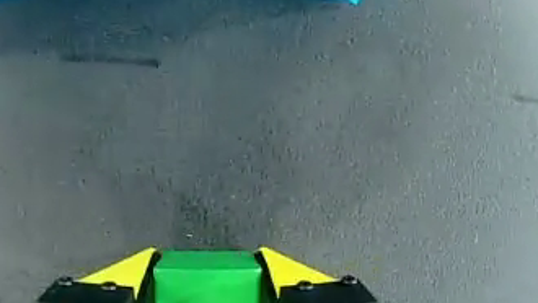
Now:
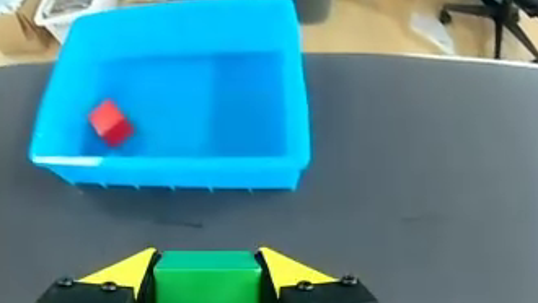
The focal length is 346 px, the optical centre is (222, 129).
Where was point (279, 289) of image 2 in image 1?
on the gripper
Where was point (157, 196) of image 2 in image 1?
[56, 1]
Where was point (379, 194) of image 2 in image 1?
[485, 40]
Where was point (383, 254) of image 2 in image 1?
[501, 149]
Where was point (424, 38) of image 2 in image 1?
out of view
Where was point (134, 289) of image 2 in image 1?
on the gripper
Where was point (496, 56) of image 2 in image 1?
out of view
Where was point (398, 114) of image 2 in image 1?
out of view
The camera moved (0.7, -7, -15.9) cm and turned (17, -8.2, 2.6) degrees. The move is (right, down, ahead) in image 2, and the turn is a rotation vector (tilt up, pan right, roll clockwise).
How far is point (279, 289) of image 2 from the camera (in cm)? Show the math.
Match in image 1: it moves with the camera, so can't triangulate
Depth by eye ≈ 8.2 cm
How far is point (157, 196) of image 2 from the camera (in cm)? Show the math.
Match in image 1: (56, 1)
Lens distortion: too large to triangulate
Depth by eye ≈ 30.1 cm
